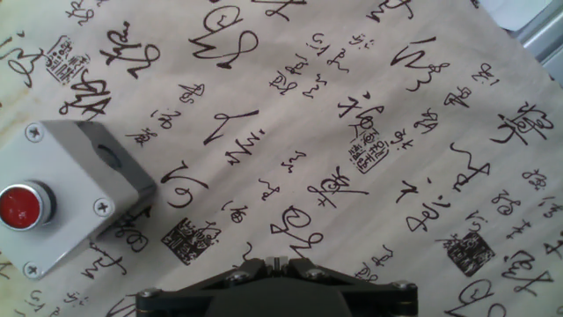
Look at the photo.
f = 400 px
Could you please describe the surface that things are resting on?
A pale sheet with dark calligraphy-like writing

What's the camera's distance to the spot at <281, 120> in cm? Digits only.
32

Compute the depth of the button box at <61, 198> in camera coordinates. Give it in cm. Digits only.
24

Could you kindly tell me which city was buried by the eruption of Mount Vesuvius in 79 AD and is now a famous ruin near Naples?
The city was Pompeii.

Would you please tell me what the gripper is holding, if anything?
Nothing

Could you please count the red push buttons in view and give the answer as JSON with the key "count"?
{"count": 1}

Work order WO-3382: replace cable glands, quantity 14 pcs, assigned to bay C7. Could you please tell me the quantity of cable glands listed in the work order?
The work order lists 14 pcs of cable glands.

